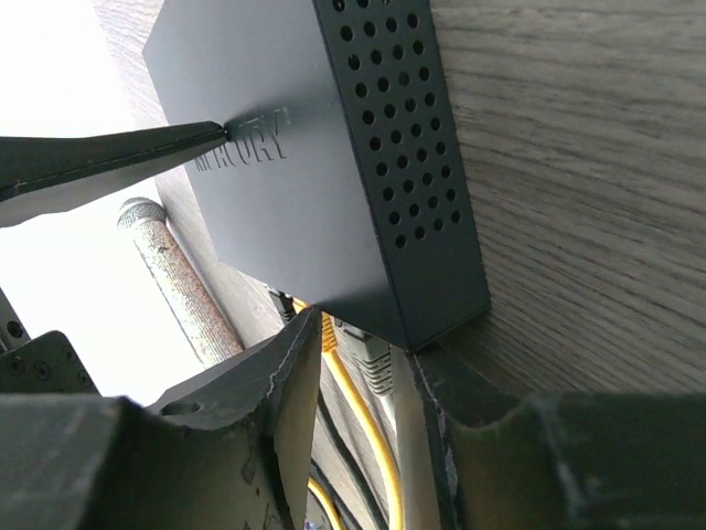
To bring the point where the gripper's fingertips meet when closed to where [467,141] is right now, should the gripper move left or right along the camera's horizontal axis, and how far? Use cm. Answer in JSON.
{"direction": "right", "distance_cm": 2.3}

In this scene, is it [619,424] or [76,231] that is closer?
[619,424]

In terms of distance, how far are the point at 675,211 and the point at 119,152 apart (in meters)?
0.125

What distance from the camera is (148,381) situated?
2.308 ft

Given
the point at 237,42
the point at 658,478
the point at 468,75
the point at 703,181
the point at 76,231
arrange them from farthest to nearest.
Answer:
the point at 76,231, the point at 237,42, the point at 468,75, the point at 703,181, the point at 658,478

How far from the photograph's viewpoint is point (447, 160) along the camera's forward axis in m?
0.098

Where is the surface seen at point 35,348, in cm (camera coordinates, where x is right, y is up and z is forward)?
(-9.9, -2.6, 15.0)

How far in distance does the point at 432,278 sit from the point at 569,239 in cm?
2.8

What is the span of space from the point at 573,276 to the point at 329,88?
0.186ft

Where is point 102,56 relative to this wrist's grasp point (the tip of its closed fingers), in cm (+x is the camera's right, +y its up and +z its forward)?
(-25.3, 22.7, 33.3)

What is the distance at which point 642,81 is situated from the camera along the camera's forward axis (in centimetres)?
6.5

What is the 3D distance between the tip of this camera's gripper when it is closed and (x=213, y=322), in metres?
0.303

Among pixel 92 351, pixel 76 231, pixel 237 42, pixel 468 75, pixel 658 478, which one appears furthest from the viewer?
pixel 92 351

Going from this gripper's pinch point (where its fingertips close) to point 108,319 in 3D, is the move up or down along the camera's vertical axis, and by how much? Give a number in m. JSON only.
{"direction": "down", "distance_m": 0.054}

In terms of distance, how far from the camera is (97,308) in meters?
0.608

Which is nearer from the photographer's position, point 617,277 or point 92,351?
point 617,277

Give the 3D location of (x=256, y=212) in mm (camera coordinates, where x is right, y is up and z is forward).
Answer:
(-30, 16, 148)

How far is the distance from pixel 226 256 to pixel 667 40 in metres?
0.170

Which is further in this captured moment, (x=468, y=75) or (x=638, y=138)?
(x=468, y=75)

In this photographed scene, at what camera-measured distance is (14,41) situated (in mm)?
451

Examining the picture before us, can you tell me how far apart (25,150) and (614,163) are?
12.5 centimetres

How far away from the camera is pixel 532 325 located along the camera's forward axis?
102 millimetres

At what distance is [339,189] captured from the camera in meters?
0.098

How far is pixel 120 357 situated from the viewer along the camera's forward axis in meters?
0.655

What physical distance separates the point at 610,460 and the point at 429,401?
4.8 cm

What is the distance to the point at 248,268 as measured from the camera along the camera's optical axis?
0.179 meters

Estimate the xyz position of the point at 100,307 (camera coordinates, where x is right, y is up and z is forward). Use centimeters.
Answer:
(-32.0, -5.4, 61.1)
